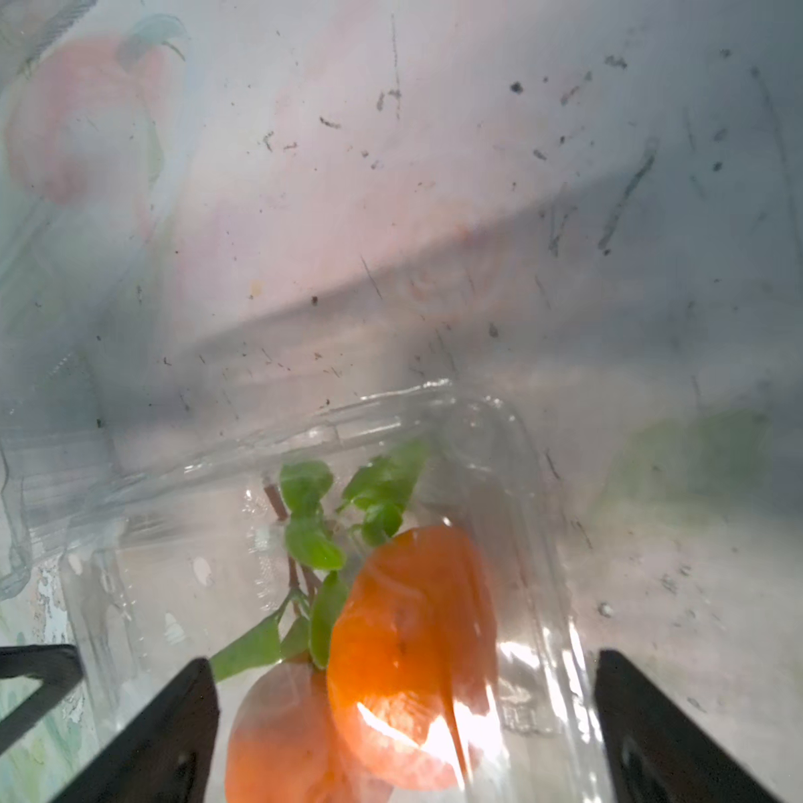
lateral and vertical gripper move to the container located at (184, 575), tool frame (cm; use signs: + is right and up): -11.6, -9.7
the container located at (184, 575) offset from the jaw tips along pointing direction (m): 0.122
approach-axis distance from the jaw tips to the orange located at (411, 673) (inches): 0.5
